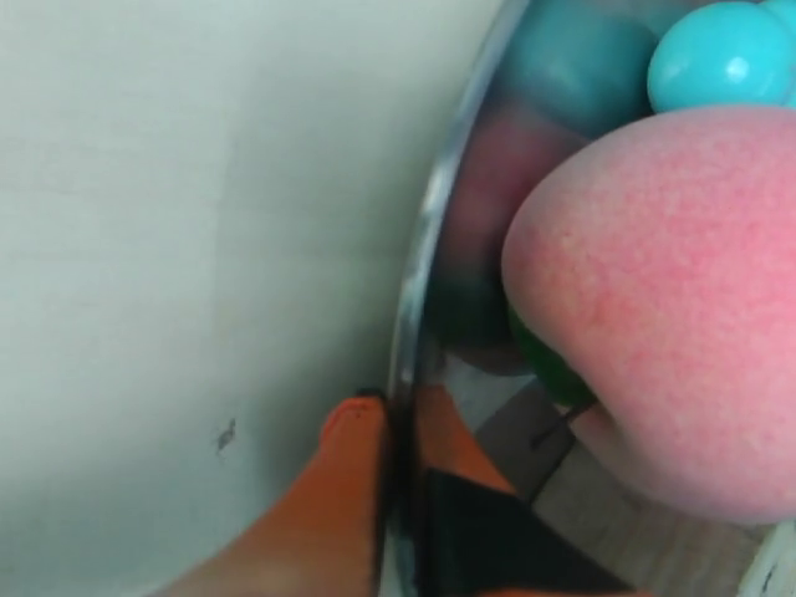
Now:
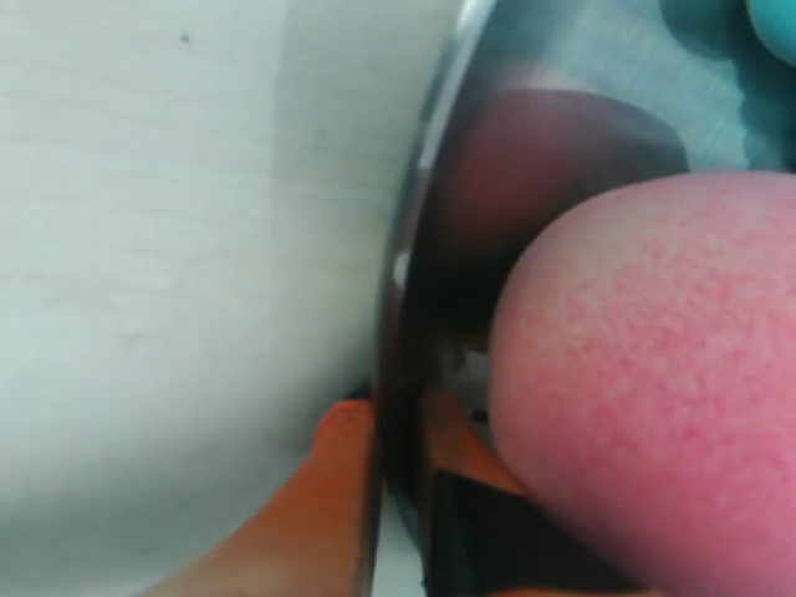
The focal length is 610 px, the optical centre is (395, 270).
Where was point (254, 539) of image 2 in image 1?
on the gripper
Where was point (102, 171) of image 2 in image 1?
out of view
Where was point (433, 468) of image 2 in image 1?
on the gripper
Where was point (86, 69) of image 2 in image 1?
out of view
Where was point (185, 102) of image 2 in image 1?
out of view
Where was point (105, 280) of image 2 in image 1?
out of view
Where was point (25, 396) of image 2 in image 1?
out of view
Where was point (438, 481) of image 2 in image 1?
on the gripper
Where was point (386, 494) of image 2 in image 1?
on the gripper
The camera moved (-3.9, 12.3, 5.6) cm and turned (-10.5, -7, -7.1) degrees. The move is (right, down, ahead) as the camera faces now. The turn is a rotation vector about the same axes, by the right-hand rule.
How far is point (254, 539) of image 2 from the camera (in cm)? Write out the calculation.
Same point in image 1: it moves with the camera, so can't triangulate
Depth ≈ 6.8 cm
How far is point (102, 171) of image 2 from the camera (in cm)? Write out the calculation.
Same point in image 1: out of view, so can't triangulate
Depth ≈ 9.2 cm
